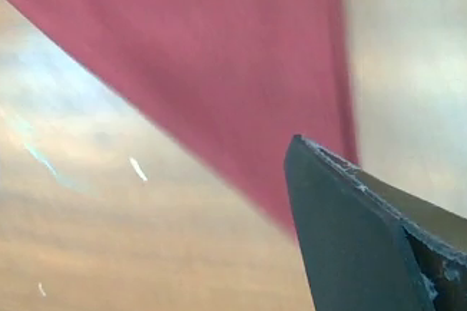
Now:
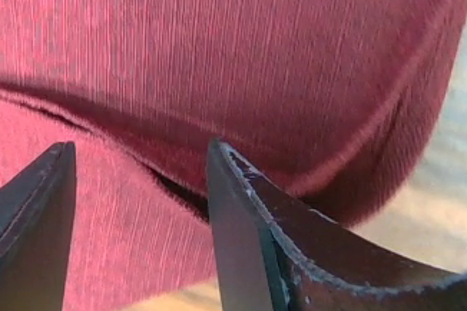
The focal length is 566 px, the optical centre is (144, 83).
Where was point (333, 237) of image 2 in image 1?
on the gripper
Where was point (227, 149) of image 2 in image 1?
on the gripper
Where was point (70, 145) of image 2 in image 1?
on the gripper
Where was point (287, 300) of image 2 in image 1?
on the gripper
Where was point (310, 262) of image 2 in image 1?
on the gripper
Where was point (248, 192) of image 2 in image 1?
on the gripper
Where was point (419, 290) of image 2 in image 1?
on the gripper
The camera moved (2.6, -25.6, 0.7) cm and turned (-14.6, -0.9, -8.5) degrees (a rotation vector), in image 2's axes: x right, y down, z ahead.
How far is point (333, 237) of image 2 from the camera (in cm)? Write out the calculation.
Match in image 1: it moves with the camera, so can't triangulate
Depth by eye ≈ 8.3 cm
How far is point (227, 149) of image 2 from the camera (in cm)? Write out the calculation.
Match in image 1: it moves with the camera, so can't triangulate
Depth by eye ≈ 13.4 cm
